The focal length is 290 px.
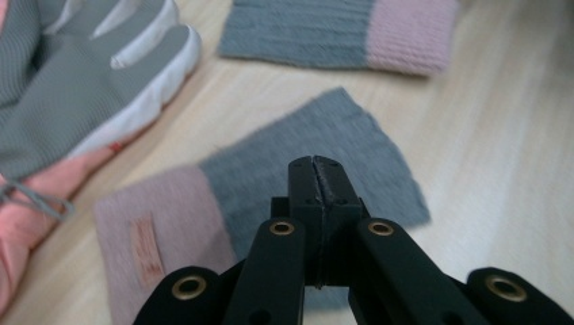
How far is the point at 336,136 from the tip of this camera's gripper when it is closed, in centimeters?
6.3

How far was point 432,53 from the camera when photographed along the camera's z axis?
0.585 feet

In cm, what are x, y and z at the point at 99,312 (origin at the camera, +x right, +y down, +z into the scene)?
(-8.6, 6.9, 13.4)

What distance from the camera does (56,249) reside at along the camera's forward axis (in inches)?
5.71

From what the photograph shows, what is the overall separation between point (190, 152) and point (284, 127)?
57 millimetres

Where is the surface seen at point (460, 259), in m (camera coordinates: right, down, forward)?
(0.087, 0.048, 0.146)

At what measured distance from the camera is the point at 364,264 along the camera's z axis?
6.6cm

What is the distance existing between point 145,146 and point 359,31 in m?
0.153

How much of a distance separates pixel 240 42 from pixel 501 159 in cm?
17.8

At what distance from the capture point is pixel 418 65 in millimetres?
180

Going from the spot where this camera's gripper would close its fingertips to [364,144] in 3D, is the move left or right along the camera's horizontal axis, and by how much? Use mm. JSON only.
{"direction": "right", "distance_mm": 35}

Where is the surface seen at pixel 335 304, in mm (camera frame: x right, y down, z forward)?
(22, 66, 137)

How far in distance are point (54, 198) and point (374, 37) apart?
0.197m

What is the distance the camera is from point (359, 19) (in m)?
0.197

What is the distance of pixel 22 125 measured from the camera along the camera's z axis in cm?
13.0

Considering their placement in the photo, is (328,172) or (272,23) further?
(272,23)

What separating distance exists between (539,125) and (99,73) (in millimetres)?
261

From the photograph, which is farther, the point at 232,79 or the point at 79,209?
the point at 232,79

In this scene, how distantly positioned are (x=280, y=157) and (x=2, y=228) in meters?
0.126

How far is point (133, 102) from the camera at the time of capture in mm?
157

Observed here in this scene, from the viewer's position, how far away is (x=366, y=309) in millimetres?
67

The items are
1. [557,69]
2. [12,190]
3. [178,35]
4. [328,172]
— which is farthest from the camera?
[557,69]

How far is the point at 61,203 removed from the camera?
13.5 cm

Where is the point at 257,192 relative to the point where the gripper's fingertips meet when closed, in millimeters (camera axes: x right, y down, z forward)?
(-25, 8, 39)

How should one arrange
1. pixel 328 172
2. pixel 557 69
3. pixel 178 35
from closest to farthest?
pixel 328 172
pixel 178 35
pixel 557 69

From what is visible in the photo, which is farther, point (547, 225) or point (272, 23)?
point (272, 23)

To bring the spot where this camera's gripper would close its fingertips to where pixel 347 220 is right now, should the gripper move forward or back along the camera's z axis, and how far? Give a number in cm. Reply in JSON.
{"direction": "back", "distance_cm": 3.6}
